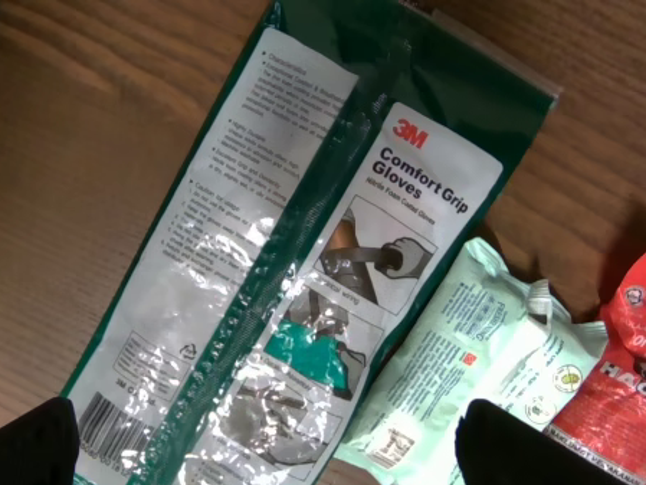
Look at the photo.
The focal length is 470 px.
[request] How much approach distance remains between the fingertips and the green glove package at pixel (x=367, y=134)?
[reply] 14.4cm.
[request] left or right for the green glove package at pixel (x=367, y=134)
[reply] Right.
